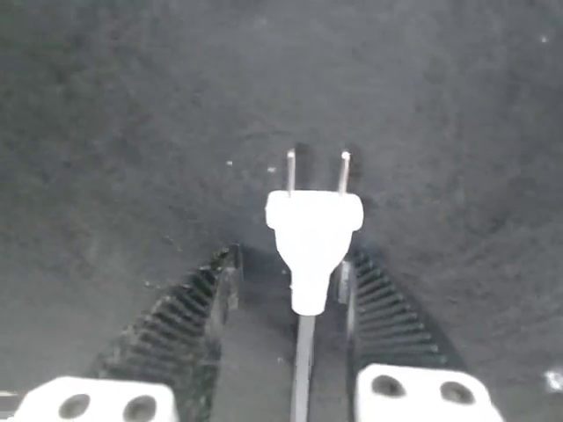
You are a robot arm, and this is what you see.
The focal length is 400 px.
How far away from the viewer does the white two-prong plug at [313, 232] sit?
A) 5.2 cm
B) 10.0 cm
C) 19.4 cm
B)
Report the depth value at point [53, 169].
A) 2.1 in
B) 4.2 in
B)
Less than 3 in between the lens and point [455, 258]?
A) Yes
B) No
B)
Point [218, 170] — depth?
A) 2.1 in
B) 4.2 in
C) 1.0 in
B)
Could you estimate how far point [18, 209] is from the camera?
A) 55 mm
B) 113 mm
B)
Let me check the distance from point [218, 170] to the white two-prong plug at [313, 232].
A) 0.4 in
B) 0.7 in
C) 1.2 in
C)
